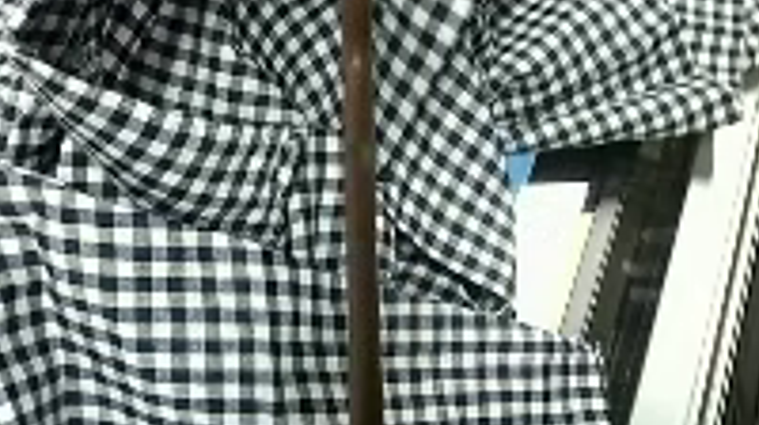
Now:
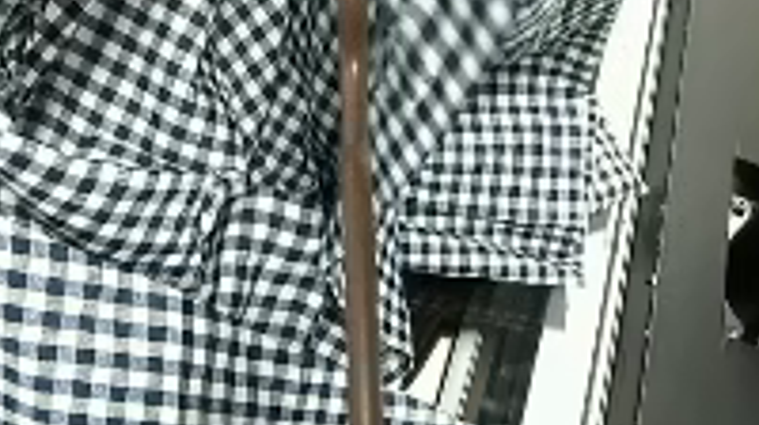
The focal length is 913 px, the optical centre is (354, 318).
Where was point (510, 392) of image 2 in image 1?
[654, 253]
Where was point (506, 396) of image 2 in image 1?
[650, 258]
